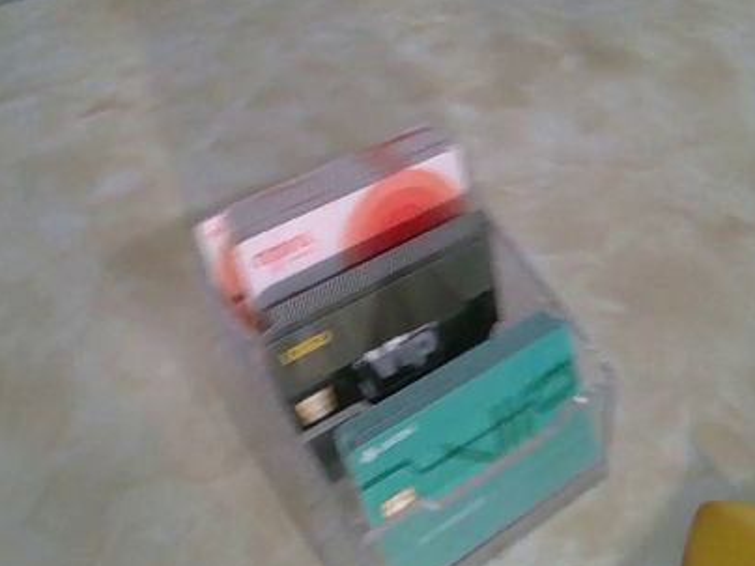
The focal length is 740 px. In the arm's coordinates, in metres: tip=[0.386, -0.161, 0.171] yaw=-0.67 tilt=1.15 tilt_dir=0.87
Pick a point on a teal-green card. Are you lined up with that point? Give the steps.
Teal-green card: at (456, 456)
Where the gripper would land if lowered straight down: below the picture
Error right in the picture ≈ 0.051 m
Error up in the picture ≈ 0.069 m
Picture right, in the arm's axes = (cos(yaw), sin(yaw)) = (cos(-0.67), sin(-0.67)) = (0.784, -0.621)
Picture up, in the arm's axes = (-sin(yaw), cos(yaw)) = (0.621, 0.784)
Move = error right * picture right + error up * picture up = 0.051 * (0.784, -0.621) + 0.069 * (0.621, 0.784) = (0.083, 0.022) m
Goal = tip + move = (0.386, -0.161) + (0.083, 0.022) = (0.469, -0.139) m
Length of the move = sqrt(0.083^2 + 0.022^2) = 0.086 m
Lined up (within 0.02 m)? 0.086 >= 0.02, so no
